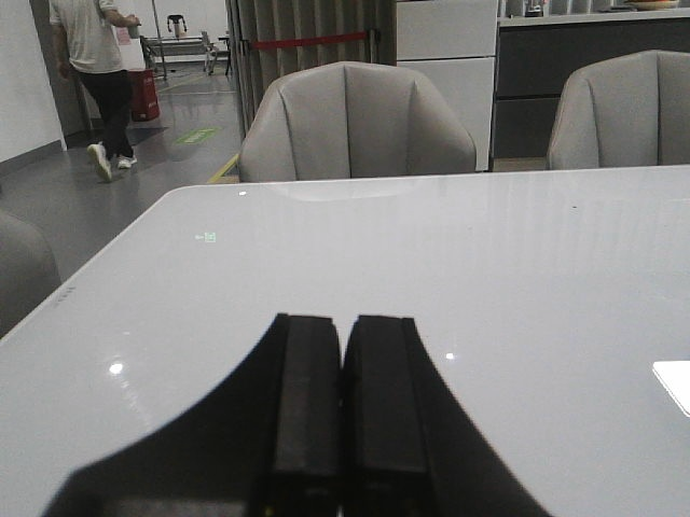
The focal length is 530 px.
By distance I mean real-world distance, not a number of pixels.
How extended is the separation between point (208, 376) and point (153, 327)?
0.350ft

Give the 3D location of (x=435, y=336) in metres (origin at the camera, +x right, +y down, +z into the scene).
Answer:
(0.076, 0.087, 0.453)

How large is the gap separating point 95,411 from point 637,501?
35.9cm

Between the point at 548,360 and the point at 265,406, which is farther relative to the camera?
the point at 548,360

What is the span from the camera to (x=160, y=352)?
456mm

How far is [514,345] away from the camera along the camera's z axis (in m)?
0.435

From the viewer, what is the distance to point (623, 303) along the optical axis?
1.599ft

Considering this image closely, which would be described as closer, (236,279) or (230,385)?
(230,385)

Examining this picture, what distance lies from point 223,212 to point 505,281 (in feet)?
1.416

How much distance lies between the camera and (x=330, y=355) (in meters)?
0.101

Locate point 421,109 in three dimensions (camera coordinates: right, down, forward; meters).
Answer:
(0.156, -0.260, 1.099)

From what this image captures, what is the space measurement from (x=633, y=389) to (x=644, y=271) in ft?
0.662

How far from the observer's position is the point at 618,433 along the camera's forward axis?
1.119 feet

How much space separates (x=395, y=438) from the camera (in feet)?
0.248

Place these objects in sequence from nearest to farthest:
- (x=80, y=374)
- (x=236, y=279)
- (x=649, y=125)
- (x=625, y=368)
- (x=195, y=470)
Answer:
(x=195, y=470), (x=625, y=368), (x=80, y=374), (x=236, y=279), (x=649, y=125)

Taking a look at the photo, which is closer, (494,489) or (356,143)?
(494,489)

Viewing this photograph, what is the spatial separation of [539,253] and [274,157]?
62.4cm

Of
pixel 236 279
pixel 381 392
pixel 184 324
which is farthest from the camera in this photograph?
pixel 236 279

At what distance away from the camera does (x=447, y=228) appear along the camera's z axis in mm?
679

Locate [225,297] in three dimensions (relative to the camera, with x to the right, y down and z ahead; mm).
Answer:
(-123, 65, 542)

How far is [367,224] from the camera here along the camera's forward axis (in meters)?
0.712

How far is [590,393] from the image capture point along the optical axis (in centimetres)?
37.8

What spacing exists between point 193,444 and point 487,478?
3.8cm
